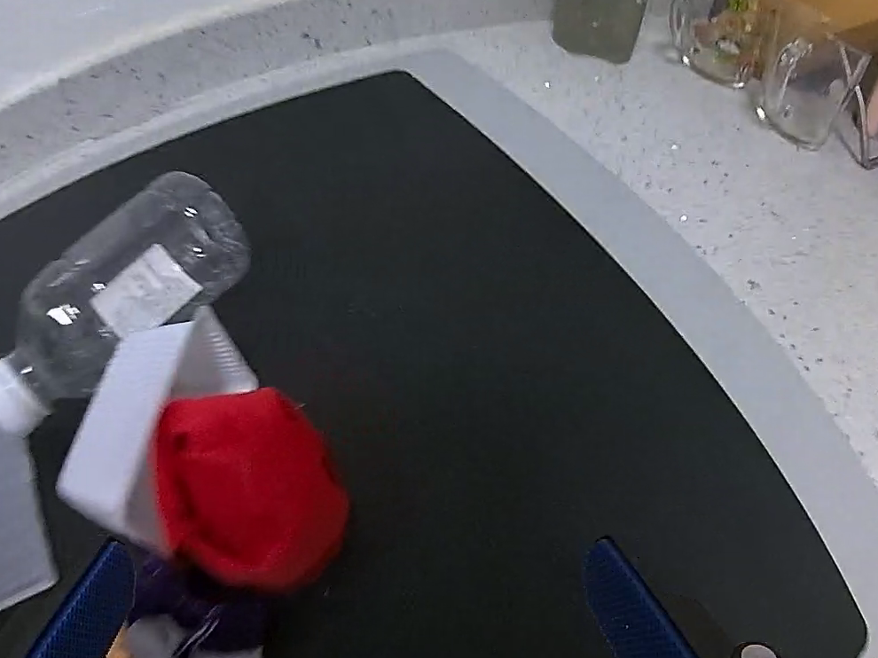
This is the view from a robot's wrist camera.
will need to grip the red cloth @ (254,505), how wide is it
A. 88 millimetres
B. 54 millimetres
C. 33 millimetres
B
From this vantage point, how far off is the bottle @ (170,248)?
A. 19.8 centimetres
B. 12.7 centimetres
A
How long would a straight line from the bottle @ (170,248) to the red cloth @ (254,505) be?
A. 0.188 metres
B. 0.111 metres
B
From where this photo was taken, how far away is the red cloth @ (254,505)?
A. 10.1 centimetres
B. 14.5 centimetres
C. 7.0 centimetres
B
